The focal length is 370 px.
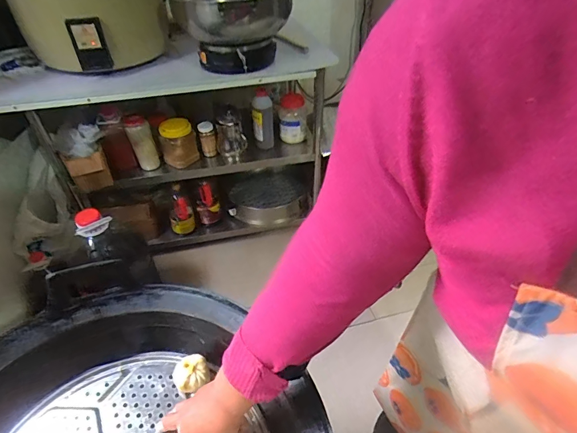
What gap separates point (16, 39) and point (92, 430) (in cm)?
112.0

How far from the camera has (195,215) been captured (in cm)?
160.0

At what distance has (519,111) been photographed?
0.174 m

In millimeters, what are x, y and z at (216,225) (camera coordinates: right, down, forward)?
(-320, 42, 1676)

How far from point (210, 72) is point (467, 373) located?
1054mm

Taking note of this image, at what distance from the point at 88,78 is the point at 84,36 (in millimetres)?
148

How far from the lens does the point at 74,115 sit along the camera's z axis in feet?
4.129

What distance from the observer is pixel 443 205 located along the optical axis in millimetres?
203

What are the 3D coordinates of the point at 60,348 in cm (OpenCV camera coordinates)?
(-38.2, 22.2, 62.8)

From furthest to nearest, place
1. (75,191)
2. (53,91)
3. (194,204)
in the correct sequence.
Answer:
(194,204) → (75,191) → (53,91)

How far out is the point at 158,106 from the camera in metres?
1.507

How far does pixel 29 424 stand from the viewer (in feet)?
1.923

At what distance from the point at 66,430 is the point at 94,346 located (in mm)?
127

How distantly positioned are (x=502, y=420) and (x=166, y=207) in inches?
61.08

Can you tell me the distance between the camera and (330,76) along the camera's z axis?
6.193 ft

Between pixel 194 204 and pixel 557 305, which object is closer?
pixel 557 305

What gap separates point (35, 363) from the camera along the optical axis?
60.8 centimetres

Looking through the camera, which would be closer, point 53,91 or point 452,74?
point 452,74

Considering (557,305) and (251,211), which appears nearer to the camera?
(557,305)

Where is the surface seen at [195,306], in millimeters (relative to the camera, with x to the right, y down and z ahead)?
(-161, 156, 650)

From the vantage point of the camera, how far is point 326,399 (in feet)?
3.731

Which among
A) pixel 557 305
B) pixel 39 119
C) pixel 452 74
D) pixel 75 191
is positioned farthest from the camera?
pixel 75 191

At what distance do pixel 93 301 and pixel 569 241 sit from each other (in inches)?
26.53
